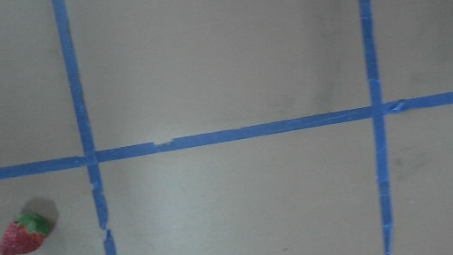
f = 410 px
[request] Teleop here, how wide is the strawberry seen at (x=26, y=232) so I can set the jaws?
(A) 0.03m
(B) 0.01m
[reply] A
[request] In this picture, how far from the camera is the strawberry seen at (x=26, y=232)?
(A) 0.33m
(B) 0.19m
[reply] A
